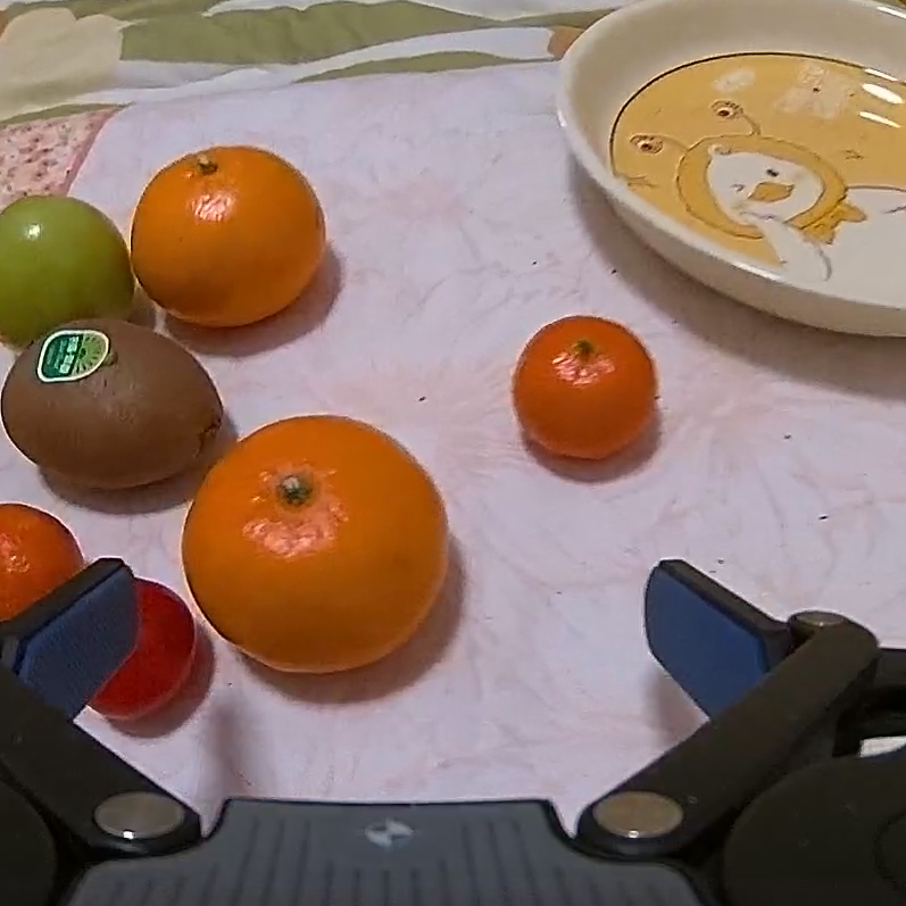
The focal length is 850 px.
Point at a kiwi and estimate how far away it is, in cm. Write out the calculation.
Pixel: (104, 405)
Endpoints: (65, 481), (155, 333)
Size in pixels = √((155 - 65)² + (481 - 333)²) = 173 px
Actual size ≈ 4.7 cm
Distance from the camera = focal length · actual size / size in pixels = 850 · 4.7 / 173 = 23.1 cm
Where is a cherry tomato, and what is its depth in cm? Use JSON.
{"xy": [160, 662], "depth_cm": 17.7}
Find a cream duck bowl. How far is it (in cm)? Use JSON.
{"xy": [830, 159], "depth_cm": 27.3}
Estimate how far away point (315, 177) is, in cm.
31.7
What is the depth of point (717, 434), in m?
0.213
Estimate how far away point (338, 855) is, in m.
0.053
